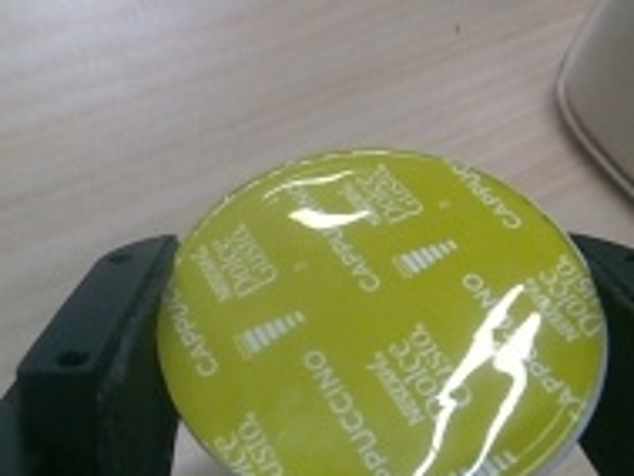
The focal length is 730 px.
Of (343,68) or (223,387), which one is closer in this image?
(223,387)

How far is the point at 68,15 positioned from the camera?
0.679ft

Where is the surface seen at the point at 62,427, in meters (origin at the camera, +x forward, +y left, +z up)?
(0.067, 0.024, -0.018)

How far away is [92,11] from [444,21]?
0.358ft

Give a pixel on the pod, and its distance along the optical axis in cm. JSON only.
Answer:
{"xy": [380, 333], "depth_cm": 7.9}

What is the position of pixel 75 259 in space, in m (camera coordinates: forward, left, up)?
(0.162, 0.054, -0.005)

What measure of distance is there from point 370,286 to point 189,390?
0.023m

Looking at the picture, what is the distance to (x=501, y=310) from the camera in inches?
3.16

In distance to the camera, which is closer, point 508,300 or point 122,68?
point 508,300

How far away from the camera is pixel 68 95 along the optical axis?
0.189 metres

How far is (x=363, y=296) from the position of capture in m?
0.081

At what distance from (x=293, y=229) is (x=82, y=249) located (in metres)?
0.092

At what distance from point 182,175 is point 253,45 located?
2.13 inches

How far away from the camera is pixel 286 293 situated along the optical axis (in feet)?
0.271

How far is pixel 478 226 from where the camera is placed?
87mm

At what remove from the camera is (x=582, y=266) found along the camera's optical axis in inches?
3.32

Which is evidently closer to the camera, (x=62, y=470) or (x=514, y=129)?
(x=62, y=470)

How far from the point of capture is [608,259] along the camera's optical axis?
92 mm
